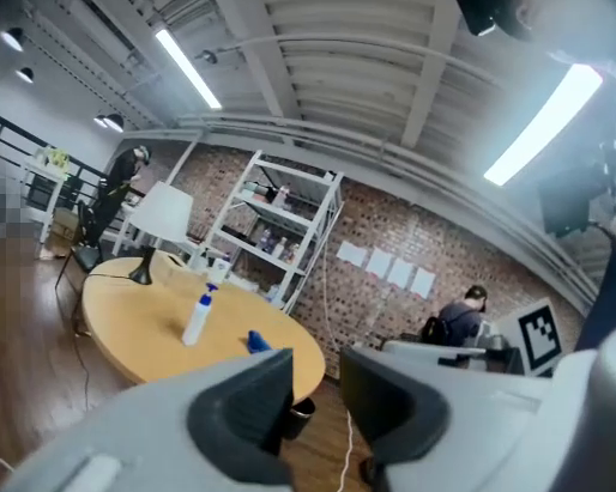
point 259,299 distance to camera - 1.1 m
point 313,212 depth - 2.1 m
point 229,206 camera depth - 1.7 m
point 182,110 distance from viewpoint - 2.6 m
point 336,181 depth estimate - 1.5 m
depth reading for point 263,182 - 2.4 m
